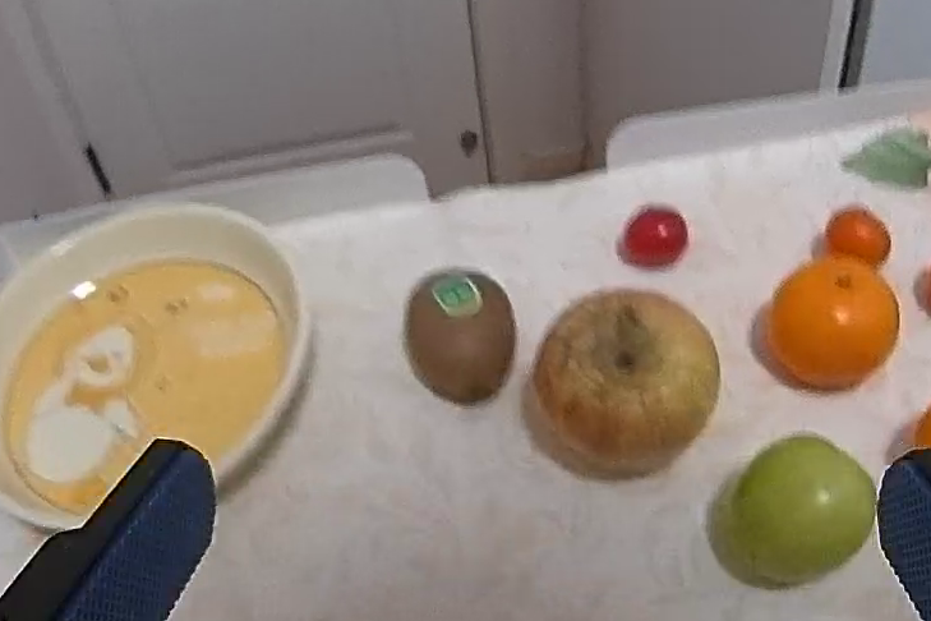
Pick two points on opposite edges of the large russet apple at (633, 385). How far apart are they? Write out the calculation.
Real size ≈ 7.1 cm
Edges: (531, 371), (718, 398)
Size in the image = sqrt((718 - 531)^2 + (398 - 371)^2) = 189 px
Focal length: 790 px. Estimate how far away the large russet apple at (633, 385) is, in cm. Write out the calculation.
Depth = focal length * real size / size in the image = 790 * 7.1 / 189 = 29.7 cm
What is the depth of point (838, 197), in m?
0.43
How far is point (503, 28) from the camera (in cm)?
132.1
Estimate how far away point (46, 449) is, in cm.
31.0
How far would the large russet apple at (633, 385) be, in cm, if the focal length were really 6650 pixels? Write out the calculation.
Depth = focal length * real size / size in the image = 6650 * 7.1 / 189 = 249.8 cm
